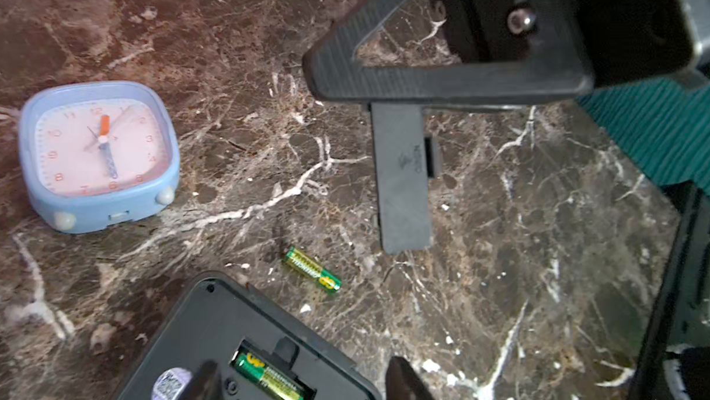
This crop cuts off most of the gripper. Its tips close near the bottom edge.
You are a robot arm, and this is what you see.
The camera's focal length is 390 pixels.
- Along the approach direction, how far is the flat black cover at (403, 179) past the fingertips?
a. 4.8 centimetres b. 1.1 centimetres c. 2.2 centimetres d. 10.1 centimetres
- a
- Along the approach direction, how far is the seated battery past the fingertips?
a. 9.6 centimetres b. 18.5 centimetres c. 5.0 centimetres
- a
- The flat black cover relative to the end effector axis, up/down, as seen from the wrist camera?
a. 2.4 centimetres down b. 2.4 centimetres up
- b
- How far is the seated battery laterally from where the fingertips are?
- 1.5 centimetres to the left
- How far do I shift left or right to line up with the flat black cover?
a. 3.3 centimetres to the left b. 3.3 centimetres to the right
- b
